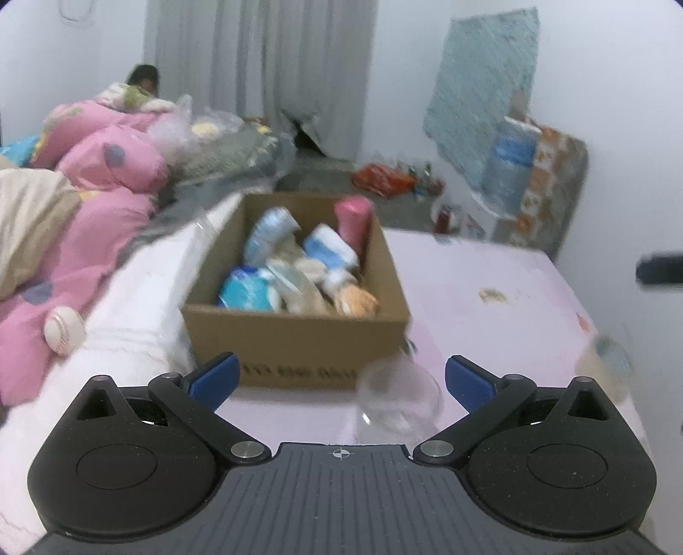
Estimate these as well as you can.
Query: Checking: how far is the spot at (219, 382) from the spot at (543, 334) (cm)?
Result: Just about 50.2 cm.
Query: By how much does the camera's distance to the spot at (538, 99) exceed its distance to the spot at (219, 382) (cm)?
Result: About 99.2 cm.
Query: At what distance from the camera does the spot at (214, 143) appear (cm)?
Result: The camera is 86.2 cm from the spot at (214, 143).
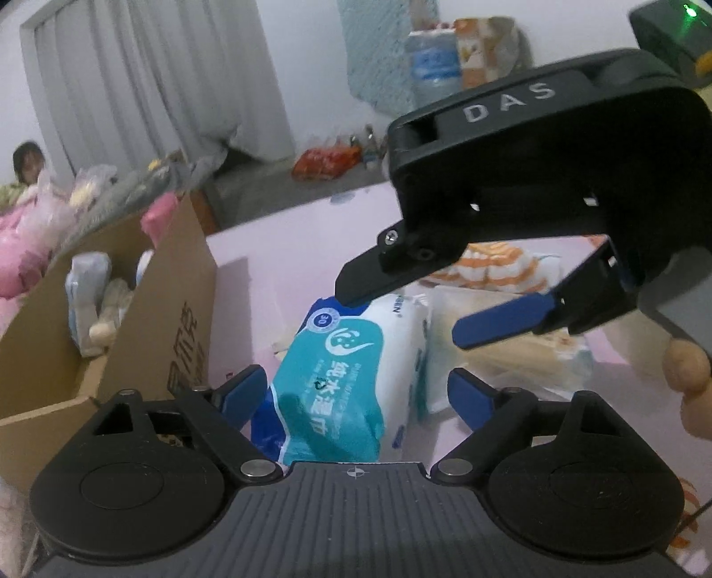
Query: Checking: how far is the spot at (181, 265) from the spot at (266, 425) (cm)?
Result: Just about 18.2 cm.
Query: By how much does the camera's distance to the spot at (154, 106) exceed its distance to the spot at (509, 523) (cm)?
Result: About 201.4 cm.
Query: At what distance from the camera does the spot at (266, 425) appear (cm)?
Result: The camera is 16.3 cm from the spot at (266, 425).
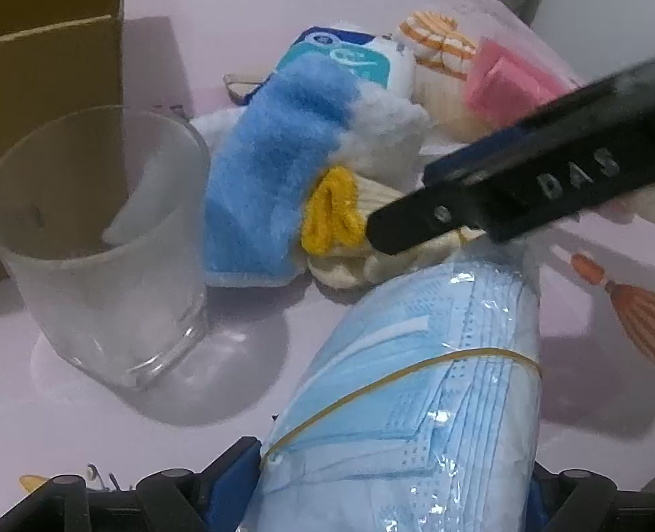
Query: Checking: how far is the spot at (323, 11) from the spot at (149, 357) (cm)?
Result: Just about 40.0 cm.
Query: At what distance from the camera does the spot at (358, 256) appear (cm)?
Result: The camera is 20.3 cm from the spot at (358, 256).
